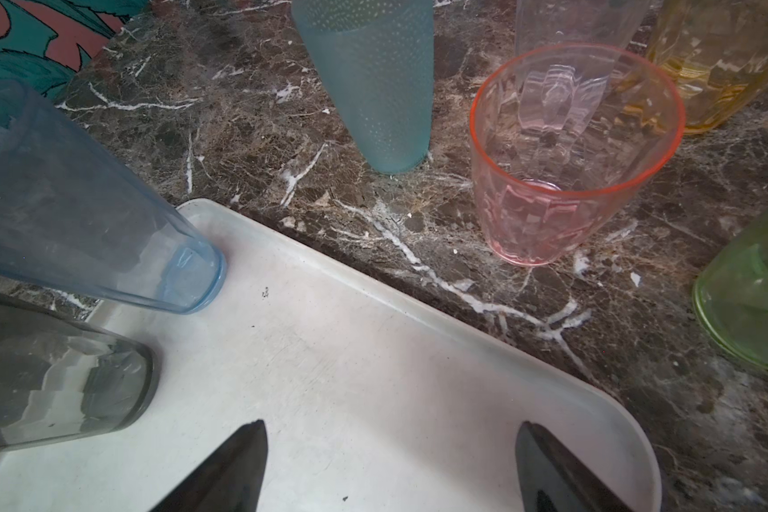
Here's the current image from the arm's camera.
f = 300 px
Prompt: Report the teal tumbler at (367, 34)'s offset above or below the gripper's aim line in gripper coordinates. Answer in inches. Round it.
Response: For the arm to point straight at the teal tumbler at (367, 34), its up/down shift in the gripper frame is 5 inches up.

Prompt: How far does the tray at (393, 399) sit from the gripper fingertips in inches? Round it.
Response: I estimate 4 inches.

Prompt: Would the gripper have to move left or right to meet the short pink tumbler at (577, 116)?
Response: From what I can see, right.

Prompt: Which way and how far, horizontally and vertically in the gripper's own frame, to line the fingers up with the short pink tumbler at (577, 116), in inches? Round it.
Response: The gripper should go 4 inches right and 3 inches up.

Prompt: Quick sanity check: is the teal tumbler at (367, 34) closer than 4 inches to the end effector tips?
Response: no

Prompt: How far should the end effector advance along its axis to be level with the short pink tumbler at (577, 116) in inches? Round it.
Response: 5 inches forward.

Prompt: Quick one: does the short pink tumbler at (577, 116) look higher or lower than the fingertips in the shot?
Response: The short pink tumbler at (577, 116) is higher in the shot.

